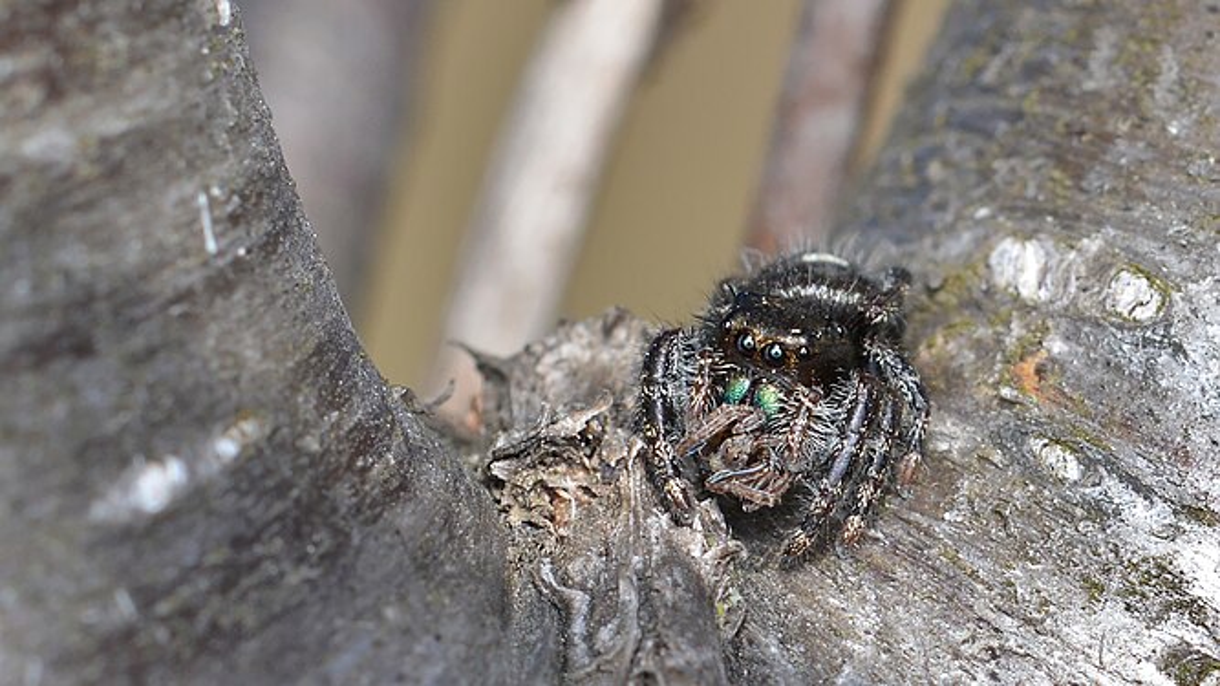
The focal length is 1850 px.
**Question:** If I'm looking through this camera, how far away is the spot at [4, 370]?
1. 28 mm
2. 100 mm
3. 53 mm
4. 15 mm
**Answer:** 3

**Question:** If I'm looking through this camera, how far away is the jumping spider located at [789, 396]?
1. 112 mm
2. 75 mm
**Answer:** 2

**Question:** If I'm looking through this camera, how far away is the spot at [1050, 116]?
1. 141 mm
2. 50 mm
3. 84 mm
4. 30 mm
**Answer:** 3

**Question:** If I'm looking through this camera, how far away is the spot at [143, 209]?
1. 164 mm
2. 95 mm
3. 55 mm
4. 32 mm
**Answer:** 3

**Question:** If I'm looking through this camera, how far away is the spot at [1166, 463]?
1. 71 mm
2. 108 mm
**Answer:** 1

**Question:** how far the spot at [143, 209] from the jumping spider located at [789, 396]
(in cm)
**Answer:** 3.0 cm

